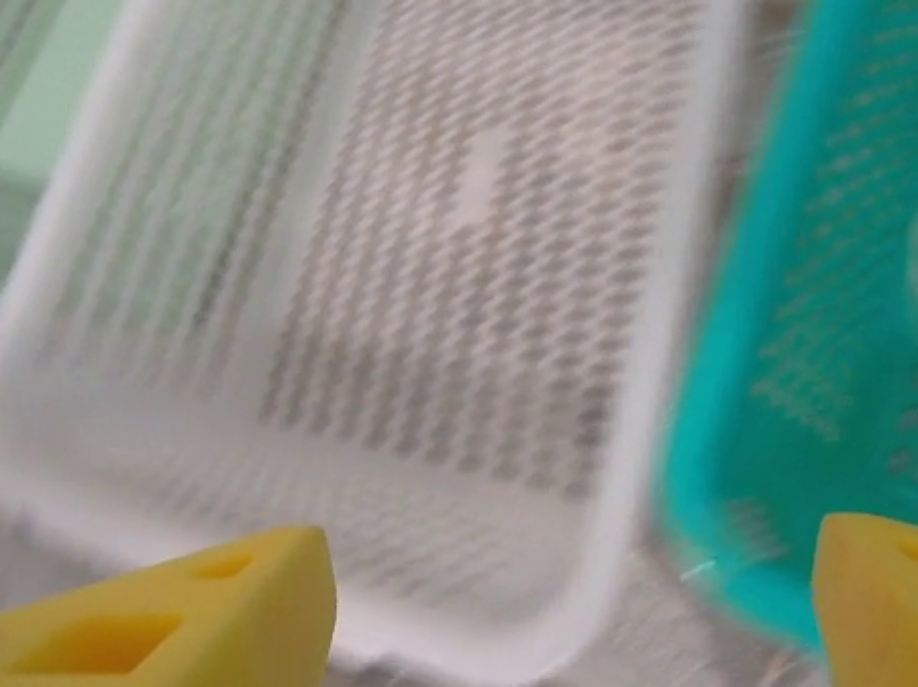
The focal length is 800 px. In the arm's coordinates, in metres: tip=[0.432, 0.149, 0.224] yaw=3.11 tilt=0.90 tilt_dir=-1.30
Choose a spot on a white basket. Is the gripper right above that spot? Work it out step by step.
White basket: at (353, 276)
Spot straight below the gripper: (730, 572)
Offset right in the picture ≈ -0.180 m
Offset up in the picture ≈ 0.135 m
Picture right, in the arm's axes = (cos(yaw), sin(yaw)) = (cos(3.11), sin(3.11)) = (-1.000, 0.032)
Picture up, in the arm's axes = (-sin(yaw), cos(yaw)) = (-0.032, -1.000)
Move = offset right × picture right + offset up × picture up = -0.180 × (-1.000, 0.032) + 0.135 × (-0.032, -1.000) = (0.176, -0.141) m
New position = tip + move = (0.432, 0.149) + (0.176, -0.141) = (0.608, 0.008) m
Length of the move = √(0.176² + (-0.141)²) = 0.226 m
Lined up (within 0.02 m)? 0.226 ≥ 0.02, so no
